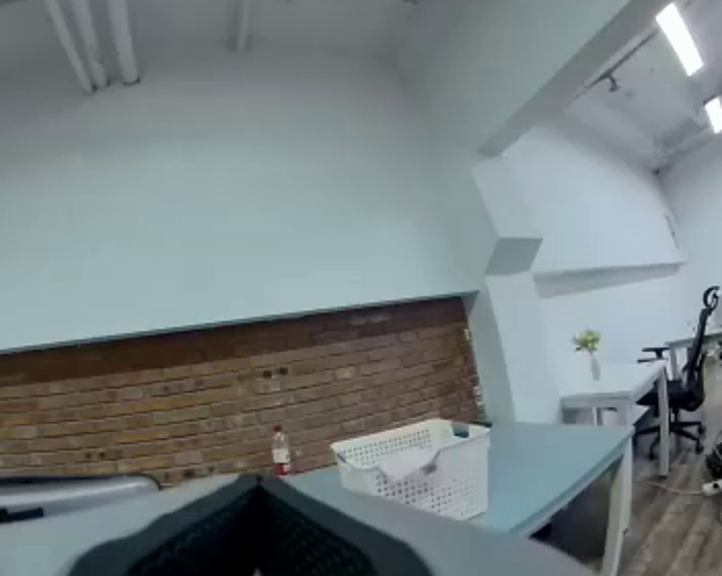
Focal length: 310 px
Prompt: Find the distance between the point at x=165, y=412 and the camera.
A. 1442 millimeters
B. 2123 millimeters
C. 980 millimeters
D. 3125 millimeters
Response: C.

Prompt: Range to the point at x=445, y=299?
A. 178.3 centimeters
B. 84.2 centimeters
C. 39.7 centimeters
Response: A.

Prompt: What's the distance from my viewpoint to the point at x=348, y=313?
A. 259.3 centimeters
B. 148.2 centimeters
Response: B.

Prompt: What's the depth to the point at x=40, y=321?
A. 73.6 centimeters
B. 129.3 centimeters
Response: A.

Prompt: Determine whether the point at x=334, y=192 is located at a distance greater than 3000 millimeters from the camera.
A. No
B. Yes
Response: A.

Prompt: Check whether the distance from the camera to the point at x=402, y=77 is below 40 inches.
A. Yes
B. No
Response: B.

